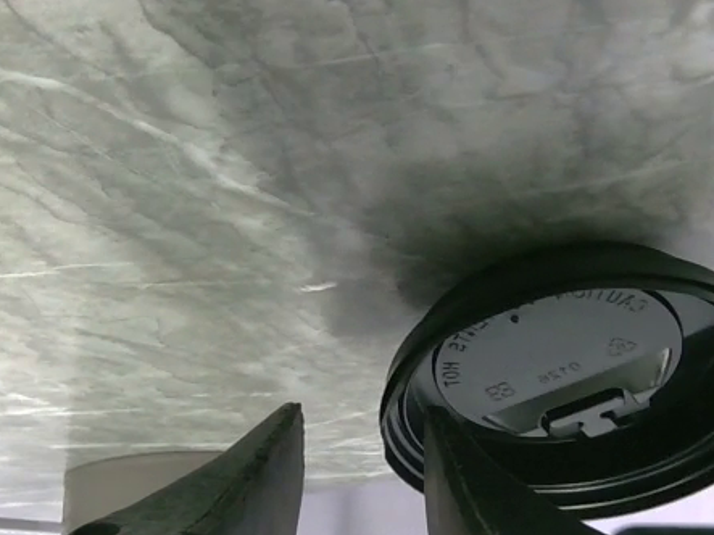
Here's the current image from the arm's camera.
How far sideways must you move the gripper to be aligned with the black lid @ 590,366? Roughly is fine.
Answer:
right: 5 cm
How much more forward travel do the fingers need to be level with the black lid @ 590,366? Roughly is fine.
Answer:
roughly 1 cm
